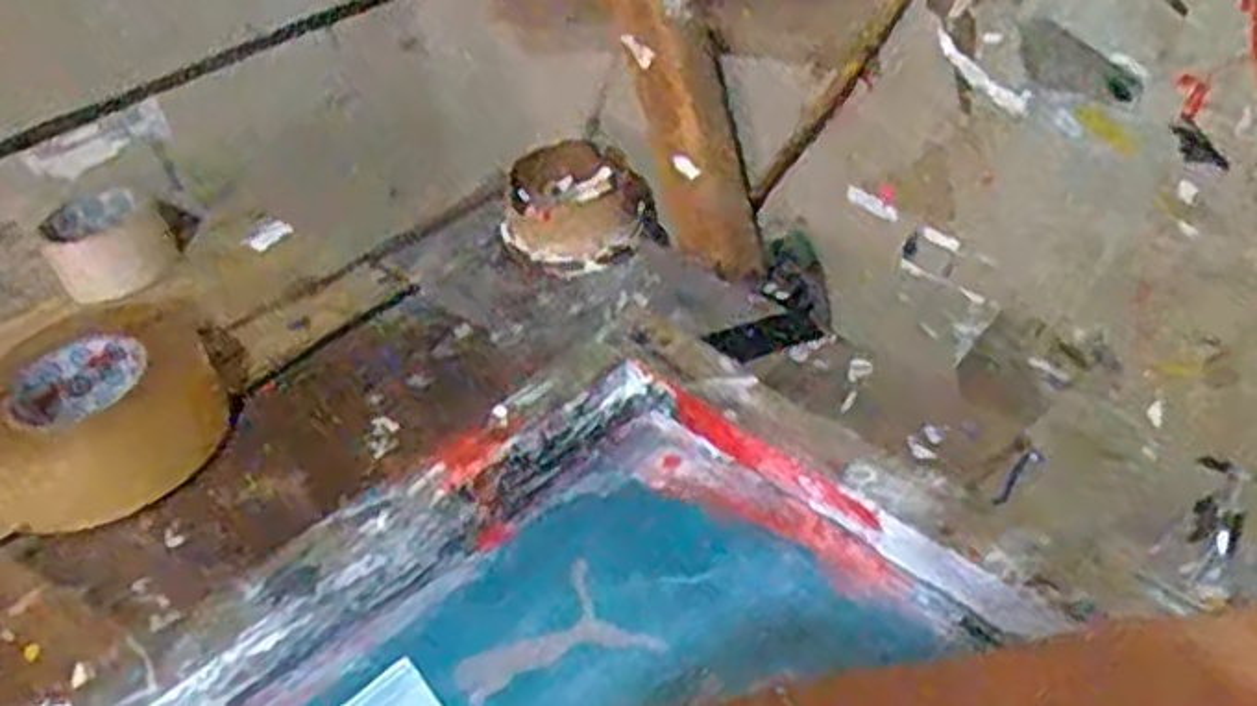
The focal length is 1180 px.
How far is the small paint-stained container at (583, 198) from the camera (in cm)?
80.3
